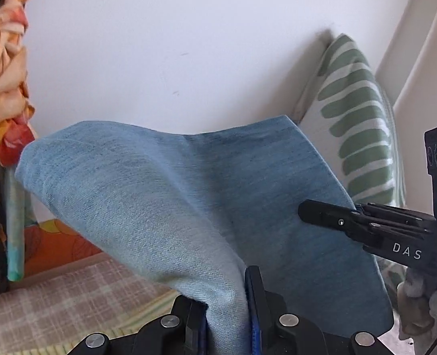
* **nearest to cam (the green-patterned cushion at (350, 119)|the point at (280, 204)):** The point at (280, 204).
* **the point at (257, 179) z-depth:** 19.1 centimetres.
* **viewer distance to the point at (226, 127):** 41.4 centimetres.
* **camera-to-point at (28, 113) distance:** 13.6 centimetres.
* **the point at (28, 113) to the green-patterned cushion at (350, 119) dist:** 49.0 centimetres.
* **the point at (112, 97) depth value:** 24.7 centimetres.
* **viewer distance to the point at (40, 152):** 10.3 centimetres.
